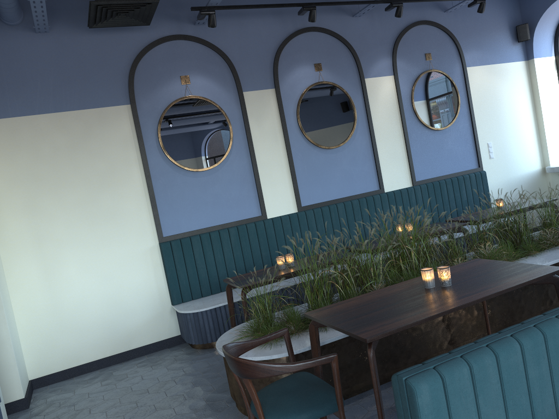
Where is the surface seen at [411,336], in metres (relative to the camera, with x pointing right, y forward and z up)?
(0.98, 3.58, -0.94)

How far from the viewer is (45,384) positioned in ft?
15.8

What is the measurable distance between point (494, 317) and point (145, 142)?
382 centimetres

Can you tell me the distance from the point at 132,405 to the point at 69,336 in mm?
1391

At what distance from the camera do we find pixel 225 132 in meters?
5.61

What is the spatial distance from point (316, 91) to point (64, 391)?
433 cm

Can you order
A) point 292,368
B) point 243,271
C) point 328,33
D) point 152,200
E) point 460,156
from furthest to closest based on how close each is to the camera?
point 460,156, point 328,33, point 243,271, point 152,200, point 292,368

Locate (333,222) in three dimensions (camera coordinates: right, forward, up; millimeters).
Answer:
(675, 6078, -161)

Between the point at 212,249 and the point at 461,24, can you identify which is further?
the point at 461,24

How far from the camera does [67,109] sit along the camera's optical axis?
16.3ft

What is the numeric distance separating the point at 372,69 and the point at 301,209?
2.14 metres

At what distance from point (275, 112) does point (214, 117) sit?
776 mm

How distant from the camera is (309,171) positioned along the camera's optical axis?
19.8ft

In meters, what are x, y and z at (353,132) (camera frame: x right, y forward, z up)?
(0.96, 6.27, 0.99)

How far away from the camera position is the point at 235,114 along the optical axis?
5.67 meters

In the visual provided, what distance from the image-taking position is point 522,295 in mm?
4033

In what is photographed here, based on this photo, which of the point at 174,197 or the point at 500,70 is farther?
the point at 500,70

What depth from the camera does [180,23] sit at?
17.8 feet

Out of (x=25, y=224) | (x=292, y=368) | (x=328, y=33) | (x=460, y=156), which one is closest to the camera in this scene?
(x=292, y=368)

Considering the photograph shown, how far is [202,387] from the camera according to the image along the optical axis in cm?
406

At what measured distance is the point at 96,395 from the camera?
434 cm

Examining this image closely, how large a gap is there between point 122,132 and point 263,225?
1882mm

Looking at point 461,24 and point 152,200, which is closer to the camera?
point 152,200
